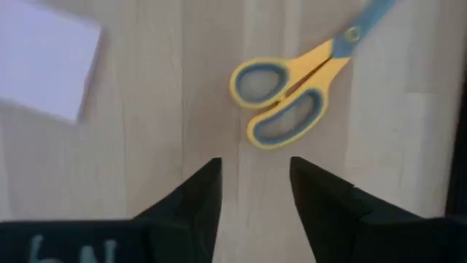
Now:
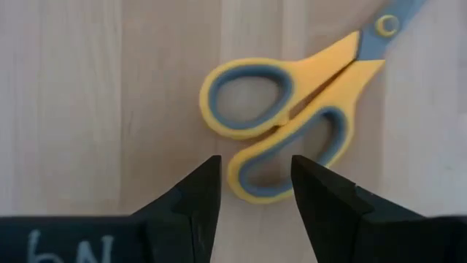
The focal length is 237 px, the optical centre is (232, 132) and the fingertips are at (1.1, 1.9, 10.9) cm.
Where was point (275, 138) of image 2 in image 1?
[276, 109]
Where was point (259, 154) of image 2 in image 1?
[266, 119]
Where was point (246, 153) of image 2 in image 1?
[258, 119]
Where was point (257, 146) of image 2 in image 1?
[265, 114]
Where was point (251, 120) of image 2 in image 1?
[261, 97]
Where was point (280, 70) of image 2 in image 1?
[279, 66]
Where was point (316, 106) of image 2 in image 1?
[303, 88]
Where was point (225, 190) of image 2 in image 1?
[245, 141]
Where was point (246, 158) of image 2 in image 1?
[257, 122]
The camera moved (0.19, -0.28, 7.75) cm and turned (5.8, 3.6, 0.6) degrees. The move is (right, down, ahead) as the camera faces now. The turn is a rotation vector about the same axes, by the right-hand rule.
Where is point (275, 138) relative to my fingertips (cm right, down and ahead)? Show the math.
In image 1: (276, 109)
Lens distortion: small
With the camera's turn undone = (276, 109) rotated by (-5.8, -3.6, -0.6) degrees = (260, 133)
Parallax in x = 260 − 275 = -15 px
Pixels from centre = 260 − 232 = 28 px
Depth = (focal length × move right − pixels from centre × move ahead) / parallax = (237 × 0.19 − 28 × 7.75) / (-15) = (45.03 − 217) / (-15) = -171.97 / (-15) = 11.5 cm
Right of the camera = (x − centre x) × depth / focal length = (275 − 232) × 11.5 / 237 = 2.1 cm
Down from the camera = (y − centre y) × depth / focal length = (138 − 132) × 11.5 / 237 = 0.3 cm
From the fingertips = (right, down, depth) − fingertips = (2.1, 0.3, 11.5) − (1.1, 1.9, 10.9) = (1.0, -1.6, 0.6) cm
Between the fingers? maybe
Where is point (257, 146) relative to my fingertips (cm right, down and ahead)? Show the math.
In image 1: (265, 114)
Lens distortion: small
With the camera's turn undone = (265, 114) rotated by (-5.8, -3.6, -0.6) degrees = (250, 138)
Parallax in y = 138 − 146 = -8 px, too small to triangulate
Depth by eye ≈ 11.6 cm
Right of the camera = (x − centre x) × depth / focal length = (257 − 232) × 11.6 / 237 = 1.2 cm
Down from the camera = (y − centre y) × depth / focal length = (146 − 132) × 11.6 / 237 = 0.7 cm
From the fingertips = (right, down, depth) − fingertips = (1.2, 0.7, 11.6) − (1.1, 1.9, 10.9) = (0.1, -1.2, 0.7) cm
Between the fingers? maybe
